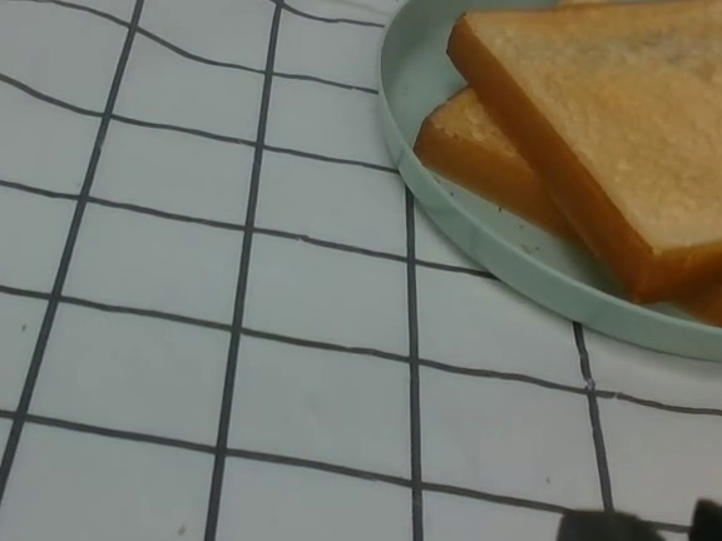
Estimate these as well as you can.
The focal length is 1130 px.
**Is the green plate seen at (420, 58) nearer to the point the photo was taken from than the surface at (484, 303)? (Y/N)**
N

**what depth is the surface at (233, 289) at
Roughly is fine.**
The depth is 30 centimeters.

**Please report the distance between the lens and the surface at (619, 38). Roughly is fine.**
It's roughly 37 centimeters from the lens.

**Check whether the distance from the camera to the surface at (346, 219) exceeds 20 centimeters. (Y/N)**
Y

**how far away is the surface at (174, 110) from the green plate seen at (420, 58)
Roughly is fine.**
~9 centimeters

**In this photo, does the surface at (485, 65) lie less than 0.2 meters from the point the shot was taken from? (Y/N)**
N

